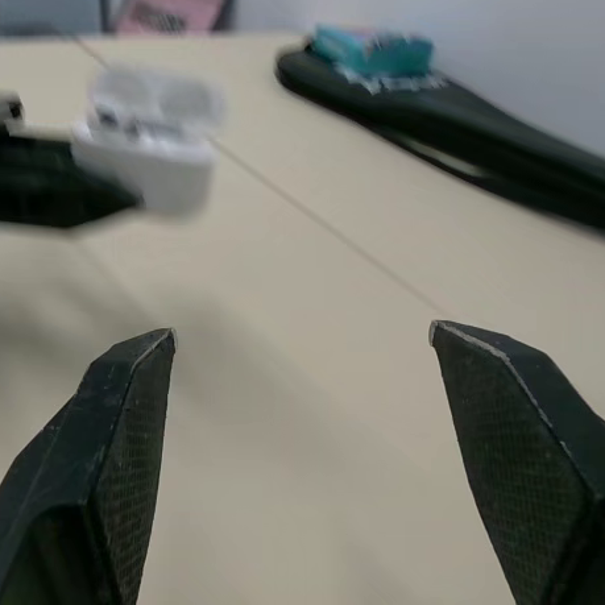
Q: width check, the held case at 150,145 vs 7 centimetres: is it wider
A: No.
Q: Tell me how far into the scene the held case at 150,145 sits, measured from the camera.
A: Roughly 170 millimetres.
